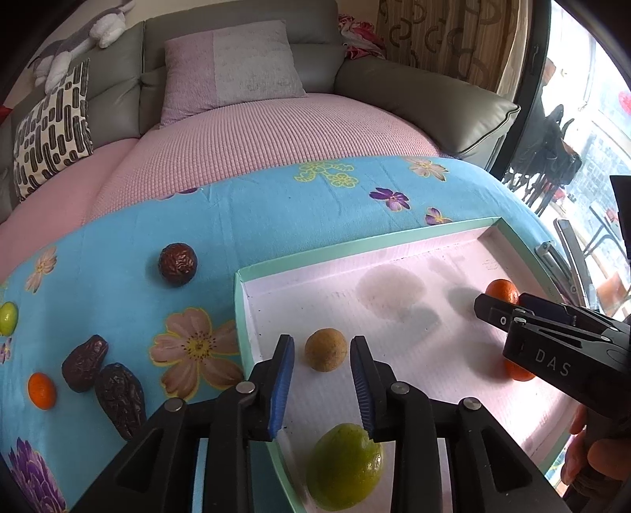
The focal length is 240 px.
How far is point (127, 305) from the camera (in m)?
0.162
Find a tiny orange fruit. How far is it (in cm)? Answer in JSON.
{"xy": [500, 289], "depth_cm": 16.0}
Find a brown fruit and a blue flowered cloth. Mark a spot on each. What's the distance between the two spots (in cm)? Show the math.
Brown fruit: pixel (325, 348), depth ≈ 13.3 cm
Blue flowered cloth: pixel (198, 358), depth ≈ 14.6 cm
Difference across the image ≈ 8.9 cm
Depth difference = 14.6 - 13.3 = 1.3 cm
Straight-line distance = √(difference across the image² + depth difference²) = √(8.9² + 1.3²) = 9.0 cm
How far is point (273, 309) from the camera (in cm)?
16.9
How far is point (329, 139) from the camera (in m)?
0.359
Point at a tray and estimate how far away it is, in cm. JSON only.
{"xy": [404, 291], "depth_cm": 18.6}
